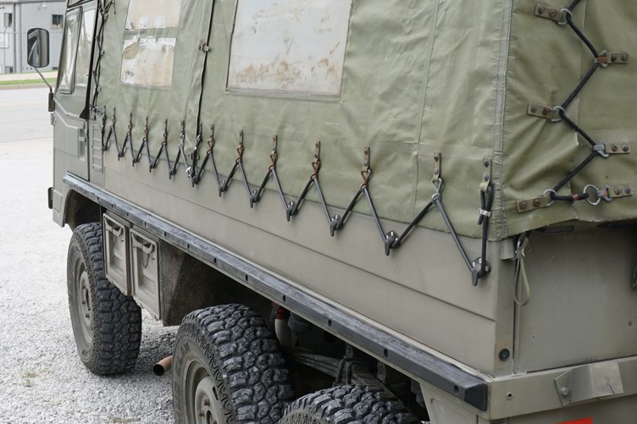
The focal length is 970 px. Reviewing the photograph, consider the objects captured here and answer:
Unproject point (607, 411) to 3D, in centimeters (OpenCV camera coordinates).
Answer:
(82, 57, 270)

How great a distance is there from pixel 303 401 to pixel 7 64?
5182 centimetres

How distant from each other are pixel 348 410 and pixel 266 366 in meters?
0.92

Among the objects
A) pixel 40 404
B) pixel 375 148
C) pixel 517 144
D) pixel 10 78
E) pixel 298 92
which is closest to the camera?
pixel 517 144

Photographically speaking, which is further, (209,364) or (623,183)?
(209,364)

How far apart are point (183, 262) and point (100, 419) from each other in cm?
137

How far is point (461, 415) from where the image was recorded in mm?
2629

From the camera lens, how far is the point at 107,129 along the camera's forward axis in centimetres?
598

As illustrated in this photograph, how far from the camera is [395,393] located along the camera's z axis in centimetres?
344

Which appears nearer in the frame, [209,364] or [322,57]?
[322,57]

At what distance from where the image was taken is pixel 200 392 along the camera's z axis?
4.44m

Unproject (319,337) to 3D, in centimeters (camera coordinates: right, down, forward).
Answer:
(1, 57, 439)

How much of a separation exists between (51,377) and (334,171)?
379 cm

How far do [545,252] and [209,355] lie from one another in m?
1.95

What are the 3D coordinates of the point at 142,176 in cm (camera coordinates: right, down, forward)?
(-95, -19, 538)

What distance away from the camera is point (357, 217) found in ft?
10.5

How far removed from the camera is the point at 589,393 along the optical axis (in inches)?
103

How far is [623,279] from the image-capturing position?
269 centimetres

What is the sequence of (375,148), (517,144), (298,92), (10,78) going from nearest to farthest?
(517,144) → (375,148) → (298,92) → (10,78)

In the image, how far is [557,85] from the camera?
2.57 metres

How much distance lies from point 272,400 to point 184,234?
105 cm

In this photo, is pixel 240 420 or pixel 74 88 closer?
pixel 240 420

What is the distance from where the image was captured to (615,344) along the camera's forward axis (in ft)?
8.82
